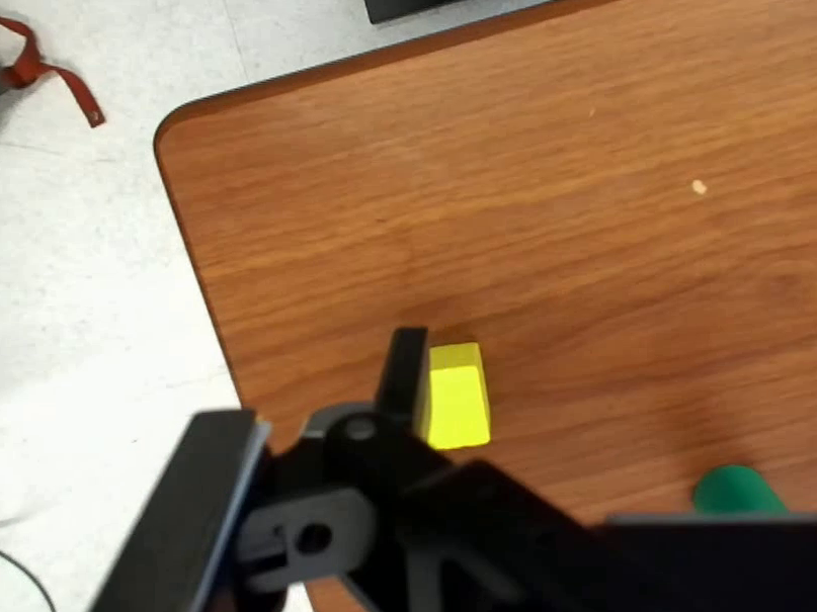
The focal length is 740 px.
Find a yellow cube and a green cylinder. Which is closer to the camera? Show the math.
Yellow cube: pixel (461, 396), depth: about 24.7 cm
Green cylinder: pixel (738, 493), depth: about 28.3 cm
Depths: 24.7 < 28.3
Closer: yellow cube
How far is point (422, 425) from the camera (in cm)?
13.8
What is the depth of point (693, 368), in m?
0.293
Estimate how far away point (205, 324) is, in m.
0.993
